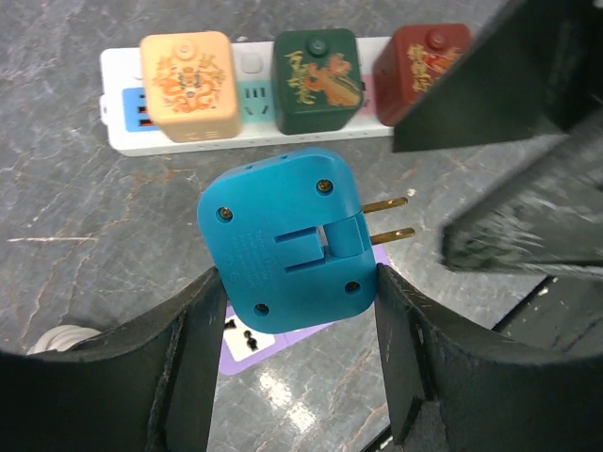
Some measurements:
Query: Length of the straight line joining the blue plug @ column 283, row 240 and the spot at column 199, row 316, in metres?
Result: roughly 0.039 m
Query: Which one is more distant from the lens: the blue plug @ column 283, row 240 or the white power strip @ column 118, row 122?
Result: the white power strip
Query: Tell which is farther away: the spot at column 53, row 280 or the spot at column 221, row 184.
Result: the spot at column 53, row 280
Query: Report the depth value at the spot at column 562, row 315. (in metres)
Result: roughly 0.357 m
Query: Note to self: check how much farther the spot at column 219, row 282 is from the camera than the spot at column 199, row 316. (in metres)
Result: roughly 0.025 m
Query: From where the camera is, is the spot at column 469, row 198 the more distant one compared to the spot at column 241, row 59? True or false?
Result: true
